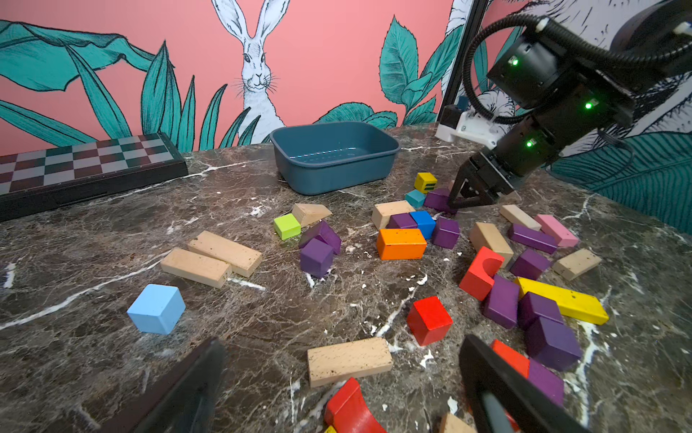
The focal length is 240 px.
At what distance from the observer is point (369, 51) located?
0.636 metres

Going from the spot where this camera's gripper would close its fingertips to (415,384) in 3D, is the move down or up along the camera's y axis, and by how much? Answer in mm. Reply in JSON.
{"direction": "down", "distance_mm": 96}

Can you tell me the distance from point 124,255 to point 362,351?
0.973ft

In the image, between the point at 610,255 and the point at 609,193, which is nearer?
the point at 610,255

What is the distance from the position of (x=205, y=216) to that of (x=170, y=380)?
1.075ft

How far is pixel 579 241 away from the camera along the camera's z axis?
0.404 metres

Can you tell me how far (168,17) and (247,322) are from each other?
1.658ft

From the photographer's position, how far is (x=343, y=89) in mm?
653

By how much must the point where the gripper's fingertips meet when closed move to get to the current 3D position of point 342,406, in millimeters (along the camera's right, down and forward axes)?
(2, 83, 81)

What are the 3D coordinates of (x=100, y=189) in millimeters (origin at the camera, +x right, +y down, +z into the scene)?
(-362, -29, 366)

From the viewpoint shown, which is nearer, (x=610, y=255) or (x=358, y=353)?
(x=358, y=353)

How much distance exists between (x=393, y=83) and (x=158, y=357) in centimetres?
76.3

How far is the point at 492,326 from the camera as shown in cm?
27.1

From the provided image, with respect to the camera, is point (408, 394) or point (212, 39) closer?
point (408, 394)

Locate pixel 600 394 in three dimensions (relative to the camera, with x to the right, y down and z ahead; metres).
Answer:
(0.243, 0.161, 0.226)

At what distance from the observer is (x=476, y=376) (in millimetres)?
85

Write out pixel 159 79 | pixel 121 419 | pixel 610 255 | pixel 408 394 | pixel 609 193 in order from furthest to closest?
pixel 609 193 → pixel 159 79 → pixel 610 255 → pixel 408 394 → pixel 121 419

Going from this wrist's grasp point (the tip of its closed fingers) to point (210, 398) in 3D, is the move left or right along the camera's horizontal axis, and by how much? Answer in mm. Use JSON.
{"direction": "left", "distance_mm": 46}

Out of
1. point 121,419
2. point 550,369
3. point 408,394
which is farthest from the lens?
point 550,369

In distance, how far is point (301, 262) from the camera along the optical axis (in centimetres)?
29.5

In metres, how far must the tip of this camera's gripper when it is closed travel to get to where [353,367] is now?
0.138

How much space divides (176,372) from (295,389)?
16.2cm

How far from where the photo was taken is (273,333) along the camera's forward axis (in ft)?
0.782

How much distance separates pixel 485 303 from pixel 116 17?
677mm

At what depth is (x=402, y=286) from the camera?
0.300 meters

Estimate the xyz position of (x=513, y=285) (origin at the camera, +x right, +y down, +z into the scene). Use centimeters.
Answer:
(21.1, 8.6, 29.5)

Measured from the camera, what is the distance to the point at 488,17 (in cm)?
70.5
